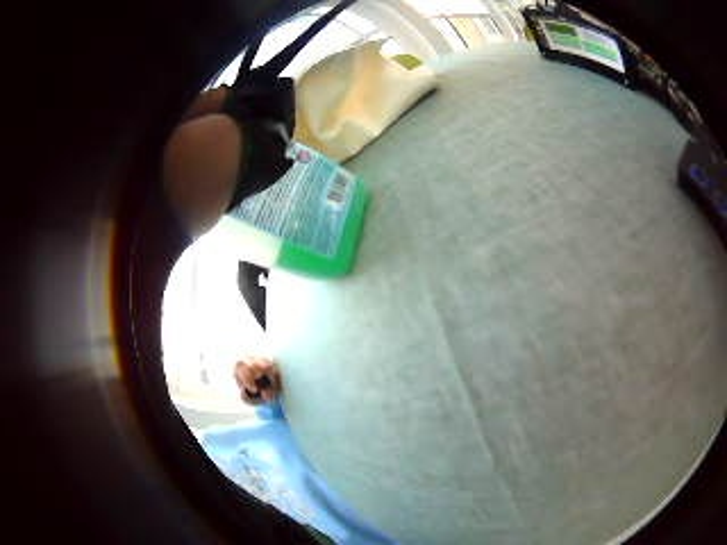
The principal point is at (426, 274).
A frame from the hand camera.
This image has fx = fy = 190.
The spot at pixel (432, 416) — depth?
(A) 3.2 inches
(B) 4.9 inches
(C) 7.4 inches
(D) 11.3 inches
(A) 3.2 inches
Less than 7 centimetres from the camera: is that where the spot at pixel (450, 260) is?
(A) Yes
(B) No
(B) No
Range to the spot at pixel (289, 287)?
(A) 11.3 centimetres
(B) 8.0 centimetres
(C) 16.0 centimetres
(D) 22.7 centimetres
(D) 22.7 centimetres
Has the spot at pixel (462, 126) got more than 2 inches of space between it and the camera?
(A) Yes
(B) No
(A) Yes
